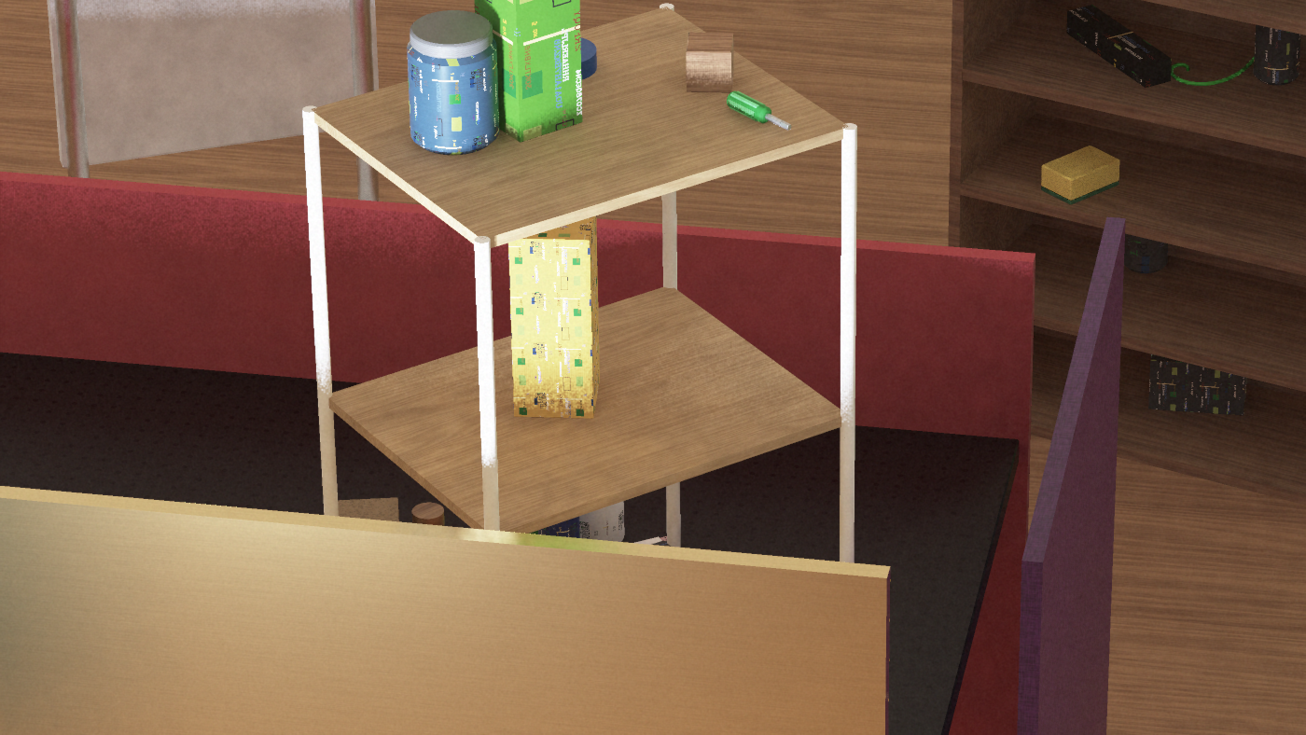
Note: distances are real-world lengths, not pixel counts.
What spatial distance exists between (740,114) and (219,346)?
105.5 cm

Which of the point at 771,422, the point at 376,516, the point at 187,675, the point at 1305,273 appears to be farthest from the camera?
the point at 1305,273

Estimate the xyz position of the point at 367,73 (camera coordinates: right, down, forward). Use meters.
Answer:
(-0.370, -0.381, 6.517)

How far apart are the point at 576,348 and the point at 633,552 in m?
0.489

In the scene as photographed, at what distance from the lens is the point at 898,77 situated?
313.73 inches

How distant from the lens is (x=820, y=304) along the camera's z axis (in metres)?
5.444

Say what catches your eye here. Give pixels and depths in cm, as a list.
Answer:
- jar (452, 82): 464.5 cm
- cube (710, 62): 478.0 cm

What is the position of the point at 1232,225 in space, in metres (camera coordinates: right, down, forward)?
(0.777, -0.191, 6.744)

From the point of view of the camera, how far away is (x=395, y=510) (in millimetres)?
5198

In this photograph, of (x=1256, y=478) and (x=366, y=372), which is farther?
(x=1256, y=478)

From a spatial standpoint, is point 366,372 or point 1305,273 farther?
point 1305,273

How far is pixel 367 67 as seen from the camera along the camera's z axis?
651.3 centimetres

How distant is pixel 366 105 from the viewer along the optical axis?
478.1cm

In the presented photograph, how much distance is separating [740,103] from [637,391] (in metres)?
0.343

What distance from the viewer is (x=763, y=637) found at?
4.406 metres

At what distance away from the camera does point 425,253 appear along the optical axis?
550.8 cm

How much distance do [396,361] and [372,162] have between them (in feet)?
2.986

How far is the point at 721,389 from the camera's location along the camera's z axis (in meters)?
4.930
